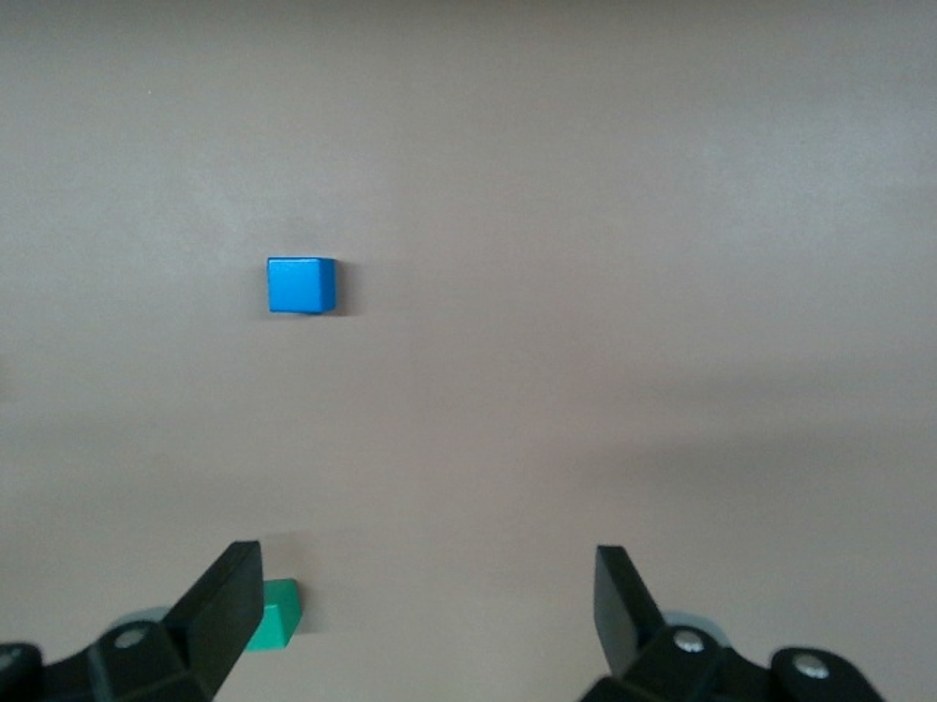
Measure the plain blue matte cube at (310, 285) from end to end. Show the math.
Physical size: about 6.1 cm
Edges: (268, 285), (336, 285)
Size in the image = 336 - 268 = 68 px
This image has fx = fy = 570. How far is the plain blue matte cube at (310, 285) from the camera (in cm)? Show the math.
Distance = focal length * physical size / size in the image = 570 * 6.1 / 68 = 51.1 cm
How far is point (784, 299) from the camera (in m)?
0.554
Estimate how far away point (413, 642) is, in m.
0.618
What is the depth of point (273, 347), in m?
0.570
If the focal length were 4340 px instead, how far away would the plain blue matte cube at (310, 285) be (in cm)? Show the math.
Distance = focal length * physical size / size in the image = 4340 * 6.1 / 68 = 389.3 cm
